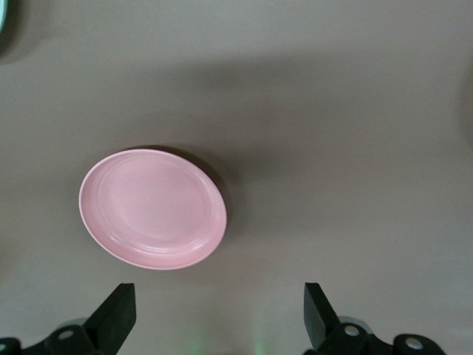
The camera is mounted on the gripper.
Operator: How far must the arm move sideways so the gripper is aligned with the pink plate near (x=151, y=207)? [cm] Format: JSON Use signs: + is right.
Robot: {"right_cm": -11.5}
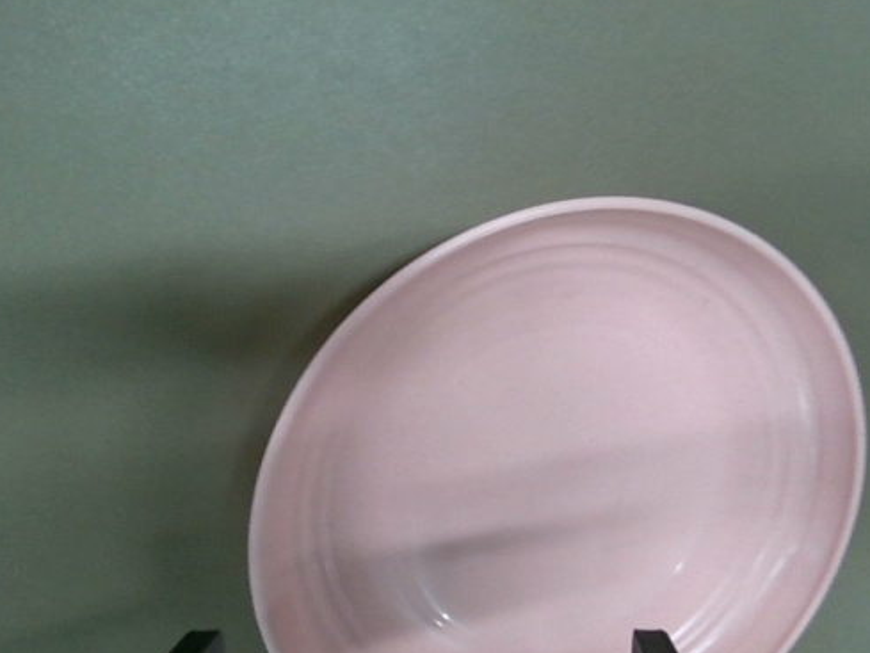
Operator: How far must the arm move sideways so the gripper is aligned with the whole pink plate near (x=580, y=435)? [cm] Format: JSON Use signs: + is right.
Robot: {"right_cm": 4.4}
